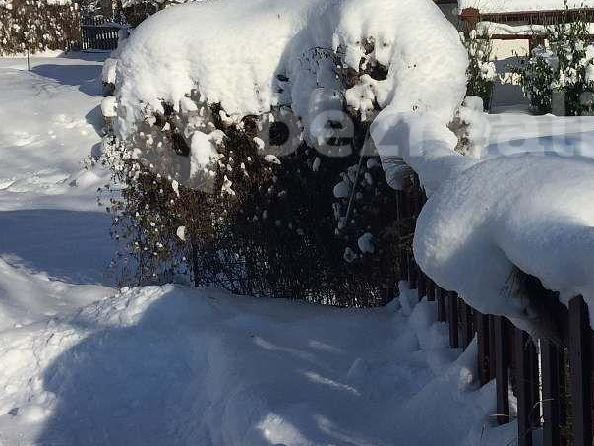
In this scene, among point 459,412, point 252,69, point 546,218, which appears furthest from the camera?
point 252,69

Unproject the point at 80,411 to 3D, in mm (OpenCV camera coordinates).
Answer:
(-1388, 1209, 5980)

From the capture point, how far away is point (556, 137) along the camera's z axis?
860cm

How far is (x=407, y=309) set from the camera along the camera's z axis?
232 inches

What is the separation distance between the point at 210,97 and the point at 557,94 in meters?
6.44

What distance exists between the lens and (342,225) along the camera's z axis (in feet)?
21.5

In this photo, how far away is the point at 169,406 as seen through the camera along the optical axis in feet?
19.2

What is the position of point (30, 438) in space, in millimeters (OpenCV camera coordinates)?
(-1600, 1300, 5673)

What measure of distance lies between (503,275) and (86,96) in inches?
800

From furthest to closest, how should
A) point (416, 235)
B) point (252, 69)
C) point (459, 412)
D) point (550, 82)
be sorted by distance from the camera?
point (550, 82), point (252, 69), point (459, 412), point (416, 235)

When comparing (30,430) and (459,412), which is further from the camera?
(30,430)

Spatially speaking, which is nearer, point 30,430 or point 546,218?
point 546,218

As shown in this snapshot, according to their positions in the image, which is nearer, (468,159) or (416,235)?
(416,235)

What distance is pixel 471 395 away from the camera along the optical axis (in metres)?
4.01

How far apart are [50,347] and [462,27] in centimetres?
1370

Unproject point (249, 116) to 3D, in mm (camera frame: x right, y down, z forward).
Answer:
(-382, -880, 7012)

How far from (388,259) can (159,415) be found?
1.95 meters

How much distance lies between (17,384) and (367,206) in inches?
108

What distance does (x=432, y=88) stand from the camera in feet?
20.0

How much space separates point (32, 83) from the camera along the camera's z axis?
82.0 ft

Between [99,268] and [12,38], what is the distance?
27.0 m

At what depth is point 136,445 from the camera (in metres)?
5.40

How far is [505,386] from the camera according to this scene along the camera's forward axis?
11.7 feet
